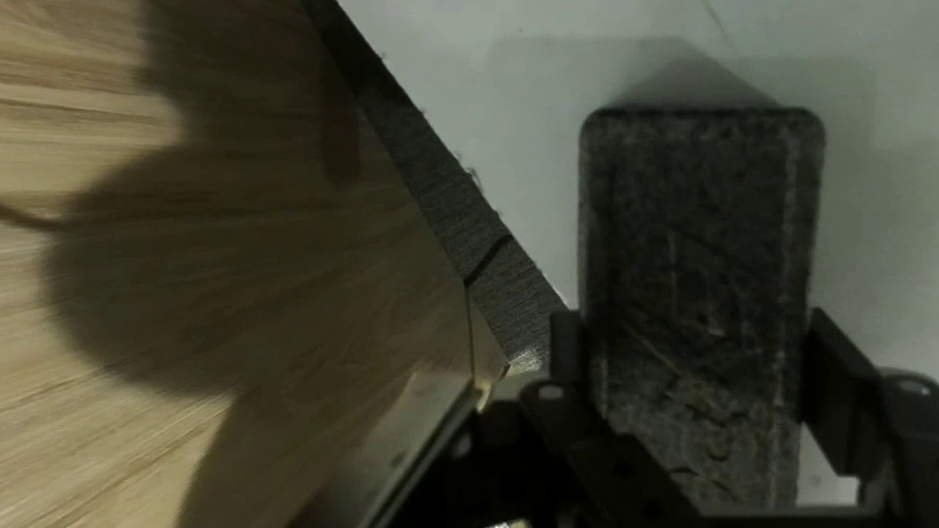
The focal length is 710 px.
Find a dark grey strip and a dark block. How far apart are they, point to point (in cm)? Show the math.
Dark grey strip: pixel (405, 164), depth ≈ 99.0 cm
Dark block: pixel (700, 261), depth ≈ 14.8 cm
Offset across the image ≈ 30.1 cm
Depth offset = 99.0 − 14.8 = 84.2 cm
Straight-line distance = √(offset across the image² + depth offset²) = √(30.1² + 84.2²) = 89.4 cm
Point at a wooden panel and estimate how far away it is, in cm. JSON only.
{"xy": [40, 396], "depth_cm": 34.1}
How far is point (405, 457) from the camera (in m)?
0.103
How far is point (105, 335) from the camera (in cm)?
39.3
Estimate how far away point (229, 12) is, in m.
0.738
